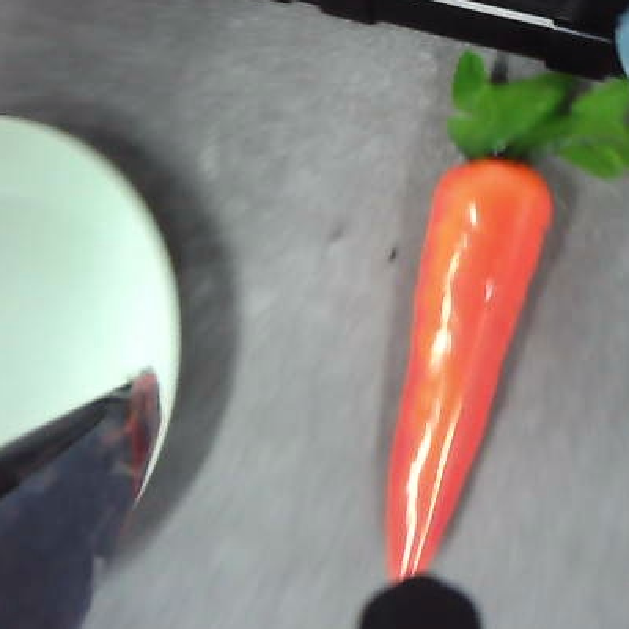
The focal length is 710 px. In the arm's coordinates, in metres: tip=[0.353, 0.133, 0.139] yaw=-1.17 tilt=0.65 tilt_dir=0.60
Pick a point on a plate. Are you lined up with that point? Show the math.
Plate: at (3, 291)
Spot straight below the gripper: (451, 418)
Error right in the picture: about -0.186 m
Error up in the picture: about 0.052 m
Picture right, in the arm's axes = (cos(yaw), sin(yaw)) = (cos(-1.17), sin(-1.17)) = (0.390, -0.921)
Picture up, in the arm's axes = (-sin(yaw), cos(yaw)) = (0.921, 0.390)
Move = error right * picture right + error up * picture up = -0.186 * (0.390, -0.921) + 0.052 * (0.921, 0.390) = (-0.025, 0.192) m
Target = tip + move = (0.353, 0.133) + (-0.025, 0.192) = (0.328, 0.325) m
Distance to move = sqrt((-0.025)^2 + 0.192^2) = 0.194 m
Lined up (within 0.02 m)? 0.194 >= 0.02, so no
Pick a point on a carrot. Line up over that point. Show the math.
Carrot: at (459, 340)
Spot straight below the gripper: (451, 418)
Error right in the picture: about 0.004 m
Error up in the picture: about 0.024 m
Picture right, in the arm's axes = (cos(yaw), sin(yaw)) = (cos(-1.17), sin(-1.17)) = (0.390, -0.921)
Picture up, in the arm's axes = (-sin(yaw), cos(yaw)) = (0.921, 0.390)
Move = error right * picture right + error up * picture up = 0.004 * (0.390, -0.921) + 0.024 * (0.921, 0.390) = (0.024, 0.006) m
Target = tip + move = (0.353, 0.133) + (0.024, 0.006) = (0.377, 0.139) m
Distance to move = sqrt(0.024^2 + 0.006^2) = 0.025 m
Lined up before the move (within 0.02 m)? 0.025 >= 0.02, so no
